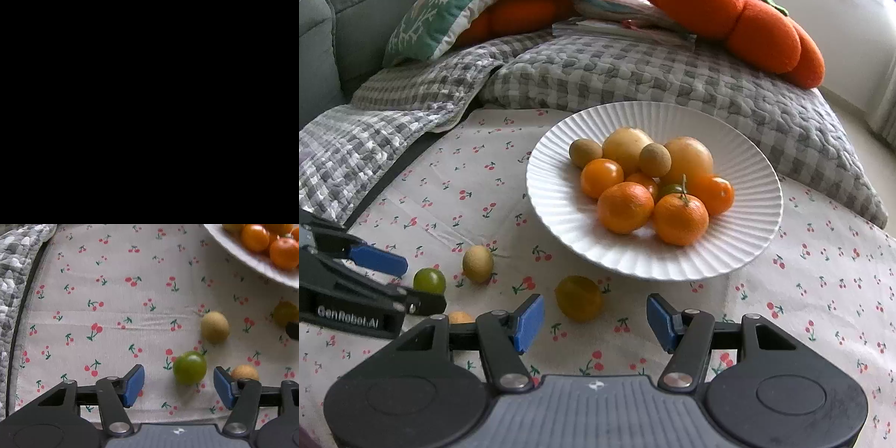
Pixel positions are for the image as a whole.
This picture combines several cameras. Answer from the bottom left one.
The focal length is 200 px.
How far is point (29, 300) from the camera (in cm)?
18.2
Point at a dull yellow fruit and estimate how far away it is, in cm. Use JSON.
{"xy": [286, 313], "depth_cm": 18.2}
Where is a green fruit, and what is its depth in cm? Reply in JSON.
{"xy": [190, 367], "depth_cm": 15.3}
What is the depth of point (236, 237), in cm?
20.8
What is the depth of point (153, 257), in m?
0.22
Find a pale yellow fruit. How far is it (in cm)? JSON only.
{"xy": [214, 328], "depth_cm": 17.0}
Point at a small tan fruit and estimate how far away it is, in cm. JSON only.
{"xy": [245, 372], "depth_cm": 15.4}
